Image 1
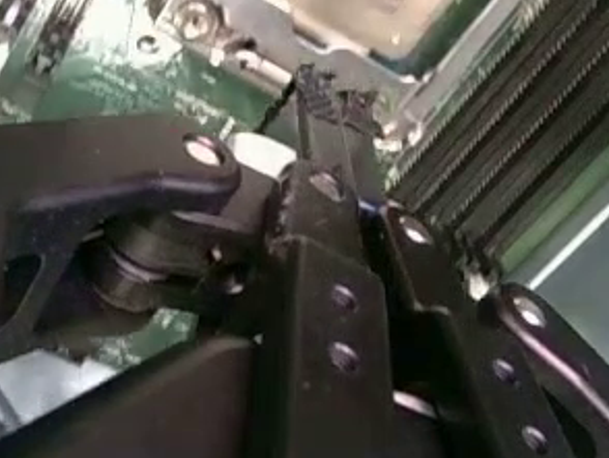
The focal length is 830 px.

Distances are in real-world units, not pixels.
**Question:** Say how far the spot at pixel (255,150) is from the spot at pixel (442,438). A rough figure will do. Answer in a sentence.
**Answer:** The estimated distance from the spot at pixel (442,438) to the spot at pixel (255,150) is 6 cm.

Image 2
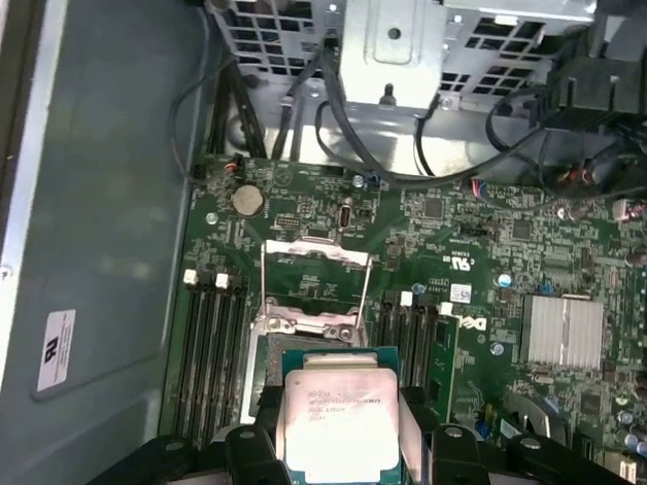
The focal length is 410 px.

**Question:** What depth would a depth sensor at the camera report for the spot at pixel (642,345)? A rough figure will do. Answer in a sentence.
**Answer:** Measured from the camera, the spot at pixel (642,345) is 26 cm away.

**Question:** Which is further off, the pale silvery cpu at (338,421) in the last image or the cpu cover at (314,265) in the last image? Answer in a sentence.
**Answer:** Of the pale silvery cpu at (338,421) in the last image and the cpu cover at (314,265) in the last image, the one farther from the camera is the cpu cover.

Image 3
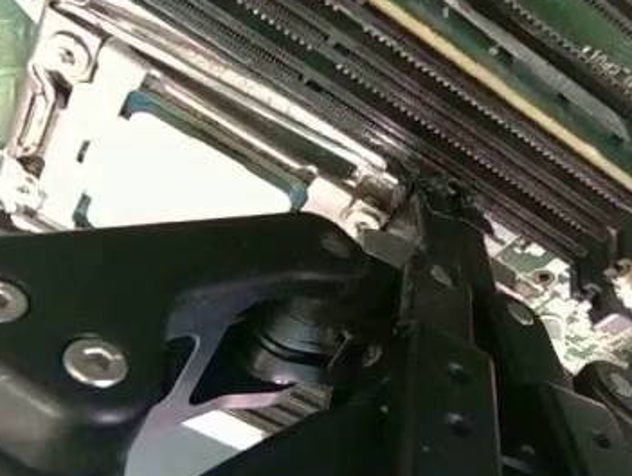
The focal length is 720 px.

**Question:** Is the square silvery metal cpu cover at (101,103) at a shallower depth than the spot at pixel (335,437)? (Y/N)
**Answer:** N

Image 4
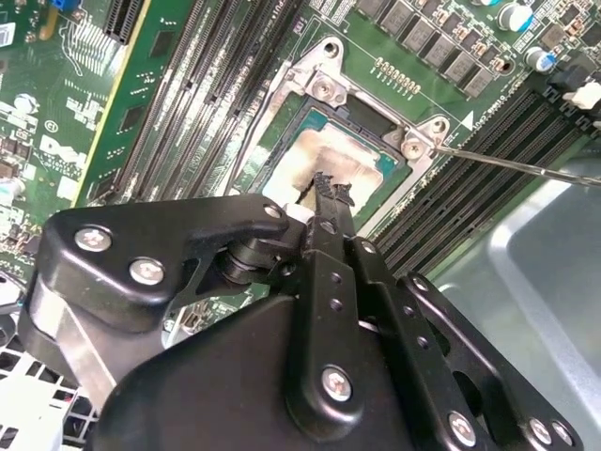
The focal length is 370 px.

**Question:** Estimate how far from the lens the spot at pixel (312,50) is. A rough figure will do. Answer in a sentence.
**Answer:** The spot at pixel (312,50) is at a depth of 14 cm.

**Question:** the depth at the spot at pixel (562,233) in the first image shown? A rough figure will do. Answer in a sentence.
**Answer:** The spot at pixel (562,233) in the first image shown is at a depth of 22 cm.

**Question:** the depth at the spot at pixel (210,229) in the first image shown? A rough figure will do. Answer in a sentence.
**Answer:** The z-distance from the camera to the spot at pixel (210,229) in the first image shown is 11 cm.

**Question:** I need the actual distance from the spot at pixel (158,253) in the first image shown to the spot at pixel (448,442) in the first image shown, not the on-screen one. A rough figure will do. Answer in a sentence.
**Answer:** The spot at pixel (448,442) in the first image shown lies at a distance from the spot at pixel (158,253) in the first image shown of about 4 cm.

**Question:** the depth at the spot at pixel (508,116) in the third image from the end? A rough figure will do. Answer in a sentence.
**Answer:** Judging by eye, the spot at pixel (508,116) in the third image from the end is 29 cm from the camera.

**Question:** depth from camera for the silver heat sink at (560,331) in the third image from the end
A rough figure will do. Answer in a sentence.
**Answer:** The z-distance from the camera to the silver heat sink at (560,331) in the third image from the end is 25 cm.

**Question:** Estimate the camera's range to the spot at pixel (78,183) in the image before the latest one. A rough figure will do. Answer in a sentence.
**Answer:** The distance between the lens and the spot at pixel (78,183) in the image before the latest one is 17 cm.

